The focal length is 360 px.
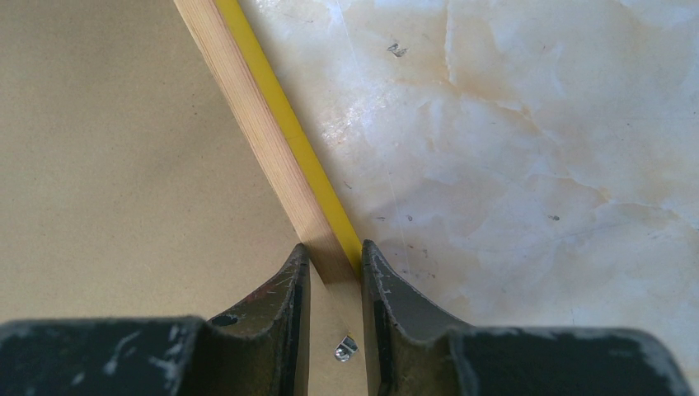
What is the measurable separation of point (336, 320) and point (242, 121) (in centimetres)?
9.7

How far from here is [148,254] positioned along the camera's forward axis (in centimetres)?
18.1

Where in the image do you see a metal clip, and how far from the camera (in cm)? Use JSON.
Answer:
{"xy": [344, 349], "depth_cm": 16.6}

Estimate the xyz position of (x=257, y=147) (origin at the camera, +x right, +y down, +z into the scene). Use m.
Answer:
(-0.037, -0.021, 0.144)

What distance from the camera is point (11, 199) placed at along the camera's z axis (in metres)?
0.19

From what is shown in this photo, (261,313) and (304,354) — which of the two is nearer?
(261,313)

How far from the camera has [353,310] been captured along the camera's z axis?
0.15 m

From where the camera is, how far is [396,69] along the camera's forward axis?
0.14m

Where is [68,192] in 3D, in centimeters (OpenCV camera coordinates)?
(-14.6, -0.4, 18.2)

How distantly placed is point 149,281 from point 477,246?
16.4 cm

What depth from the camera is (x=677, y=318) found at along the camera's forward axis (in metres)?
0.13

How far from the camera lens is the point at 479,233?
14.2 cm

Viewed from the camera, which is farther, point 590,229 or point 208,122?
point 208,122

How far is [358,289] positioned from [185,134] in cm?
10.4

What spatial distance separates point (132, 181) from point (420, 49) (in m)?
0.14

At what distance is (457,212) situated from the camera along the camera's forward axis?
14.3 cm

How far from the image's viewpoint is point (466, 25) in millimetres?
125

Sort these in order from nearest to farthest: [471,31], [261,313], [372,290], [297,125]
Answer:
[261,313]
[372,290]
[471,31]
[297,125]
